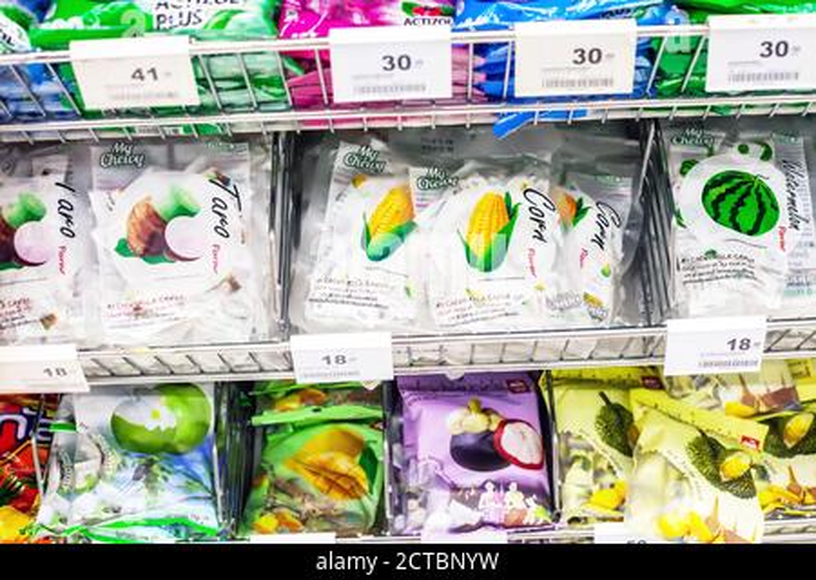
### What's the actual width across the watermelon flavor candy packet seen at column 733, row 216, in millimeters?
106 millimeters

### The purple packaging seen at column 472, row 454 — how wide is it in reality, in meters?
0.120 meters

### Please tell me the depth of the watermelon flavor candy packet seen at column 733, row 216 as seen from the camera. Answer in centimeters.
119.6 centimeters

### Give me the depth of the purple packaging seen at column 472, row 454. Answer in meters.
1.297 meters

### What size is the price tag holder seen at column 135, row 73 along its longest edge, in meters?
0.079 meters

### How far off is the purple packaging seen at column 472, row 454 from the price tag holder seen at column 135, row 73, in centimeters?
45.2 centimeters

